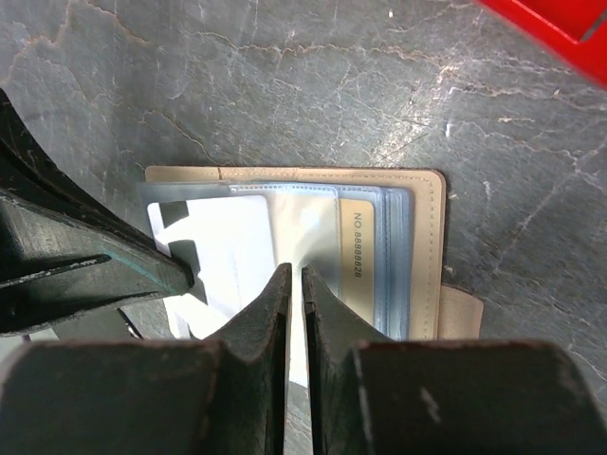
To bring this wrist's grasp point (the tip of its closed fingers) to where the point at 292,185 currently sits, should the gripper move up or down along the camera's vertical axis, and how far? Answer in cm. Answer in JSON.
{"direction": "up", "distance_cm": 3.5}

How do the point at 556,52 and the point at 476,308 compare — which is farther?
the point at 476,308

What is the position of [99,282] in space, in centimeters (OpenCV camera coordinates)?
(-9.0, 2.4, 16.4)

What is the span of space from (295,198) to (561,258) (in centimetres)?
9.1

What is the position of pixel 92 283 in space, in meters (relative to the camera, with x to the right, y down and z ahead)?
(-0.093, 0.024, 0.164)

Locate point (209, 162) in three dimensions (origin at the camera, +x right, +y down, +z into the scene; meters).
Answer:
(-0.046, -0.033, 0.185)

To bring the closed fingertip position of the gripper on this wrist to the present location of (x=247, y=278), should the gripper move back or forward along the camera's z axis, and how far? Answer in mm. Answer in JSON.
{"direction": "forward", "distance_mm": 21}

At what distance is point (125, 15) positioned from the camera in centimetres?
19.5

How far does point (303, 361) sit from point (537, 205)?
0.375ft

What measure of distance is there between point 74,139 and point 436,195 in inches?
9.79

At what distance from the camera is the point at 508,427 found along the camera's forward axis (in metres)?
0.029

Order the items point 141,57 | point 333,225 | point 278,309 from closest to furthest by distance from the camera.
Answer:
1. point 278,309
2. point 333,225
3. point 141,57

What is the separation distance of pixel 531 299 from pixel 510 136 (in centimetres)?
5.2

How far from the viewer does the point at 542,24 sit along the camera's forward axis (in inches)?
2.89

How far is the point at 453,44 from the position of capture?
11.2cm

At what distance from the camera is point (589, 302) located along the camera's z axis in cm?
10.8

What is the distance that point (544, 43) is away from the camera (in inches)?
2.99

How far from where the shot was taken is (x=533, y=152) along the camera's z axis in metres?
0.107

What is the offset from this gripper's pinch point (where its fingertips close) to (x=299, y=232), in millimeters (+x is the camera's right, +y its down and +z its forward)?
(1, -16, 0)

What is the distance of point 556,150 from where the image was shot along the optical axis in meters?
0.104

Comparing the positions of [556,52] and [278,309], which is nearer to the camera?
[556,52]

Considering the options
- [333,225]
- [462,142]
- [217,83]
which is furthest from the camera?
[217,83]

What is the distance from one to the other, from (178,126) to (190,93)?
19 mm

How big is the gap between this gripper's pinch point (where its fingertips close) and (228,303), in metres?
0.047

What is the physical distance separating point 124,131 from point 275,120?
115mm

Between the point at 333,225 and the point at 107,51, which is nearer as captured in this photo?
the point at 333,225

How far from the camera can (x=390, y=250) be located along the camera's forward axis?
0.131 m
